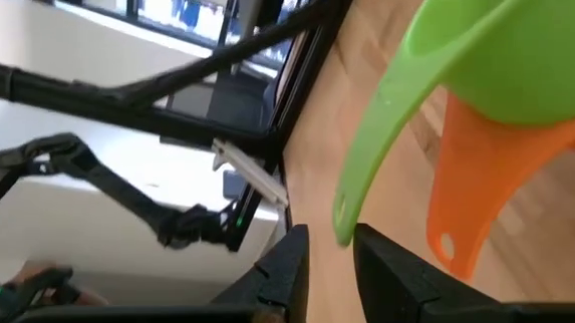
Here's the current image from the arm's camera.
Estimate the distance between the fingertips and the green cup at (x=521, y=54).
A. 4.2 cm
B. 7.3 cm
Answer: B
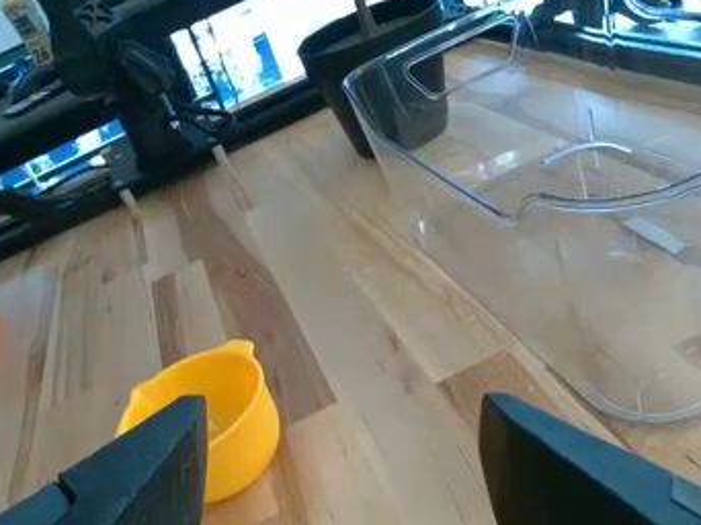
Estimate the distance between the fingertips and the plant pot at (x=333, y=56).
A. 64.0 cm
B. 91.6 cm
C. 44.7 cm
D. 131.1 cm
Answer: C
